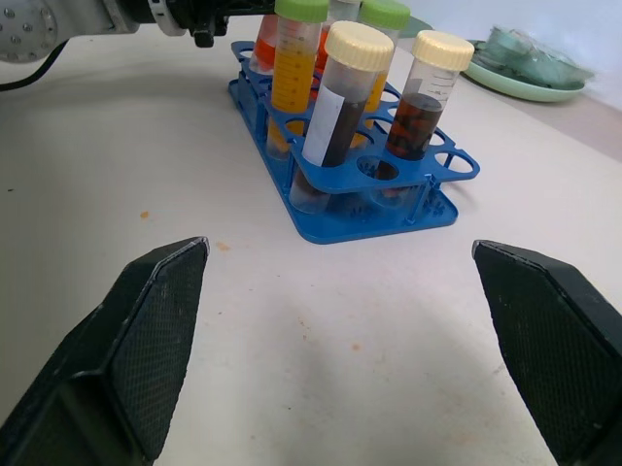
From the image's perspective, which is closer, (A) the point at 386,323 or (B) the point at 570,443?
(B) the point at 570,443

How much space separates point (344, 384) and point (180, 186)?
17.2 centimetres

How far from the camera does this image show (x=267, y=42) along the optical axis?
0.313 metres

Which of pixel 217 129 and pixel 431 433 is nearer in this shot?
pixel 431 433

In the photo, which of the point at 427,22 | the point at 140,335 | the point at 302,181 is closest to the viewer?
the point at 140,335

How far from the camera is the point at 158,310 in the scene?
2.74 inches

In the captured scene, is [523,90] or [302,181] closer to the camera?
[302,181]

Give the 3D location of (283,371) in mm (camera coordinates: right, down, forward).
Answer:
(-10, 66, 179)

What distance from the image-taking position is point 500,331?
0.088m

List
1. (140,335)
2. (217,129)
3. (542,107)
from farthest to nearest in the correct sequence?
(542,107), (217,129), (140,335)

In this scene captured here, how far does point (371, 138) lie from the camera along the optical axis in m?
0.275

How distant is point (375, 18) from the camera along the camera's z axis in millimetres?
261

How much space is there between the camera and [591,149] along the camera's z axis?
44.2 cm

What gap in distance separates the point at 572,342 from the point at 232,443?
13.3cm

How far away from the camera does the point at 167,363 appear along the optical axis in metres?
0.073

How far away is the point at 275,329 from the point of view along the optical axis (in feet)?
0.640

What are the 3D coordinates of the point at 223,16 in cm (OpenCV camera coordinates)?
(-6.3, -16.4, 29.1)

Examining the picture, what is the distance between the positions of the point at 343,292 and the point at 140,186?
0.154 m

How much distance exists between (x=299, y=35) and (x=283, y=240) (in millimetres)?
133

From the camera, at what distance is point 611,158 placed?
1.424 feet

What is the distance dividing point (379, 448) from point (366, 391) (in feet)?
0.081

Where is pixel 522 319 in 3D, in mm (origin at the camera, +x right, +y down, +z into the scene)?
(45, 18, 79)

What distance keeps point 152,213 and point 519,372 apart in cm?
22.1
